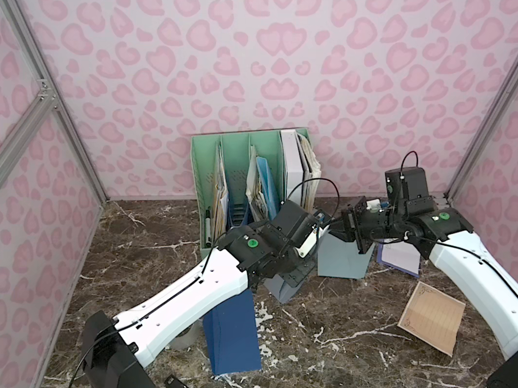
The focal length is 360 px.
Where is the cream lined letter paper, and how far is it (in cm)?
(430, 315), 95.6 cm
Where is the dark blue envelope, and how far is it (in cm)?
(232, 337), 92.1 cm
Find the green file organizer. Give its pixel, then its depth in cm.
(244, 177), 90.8 cm
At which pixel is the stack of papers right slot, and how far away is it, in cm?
(312, 184), 94.1 cm
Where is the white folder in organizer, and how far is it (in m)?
(293, 165), 0.934 m
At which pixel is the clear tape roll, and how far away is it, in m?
(193, 336), 0.894 m
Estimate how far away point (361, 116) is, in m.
1.05
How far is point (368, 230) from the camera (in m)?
0.69
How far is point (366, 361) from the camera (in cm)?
88.1
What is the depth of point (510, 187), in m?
1.00
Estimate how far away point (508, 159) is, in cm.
100.3
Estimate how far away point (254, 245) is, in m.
0.53
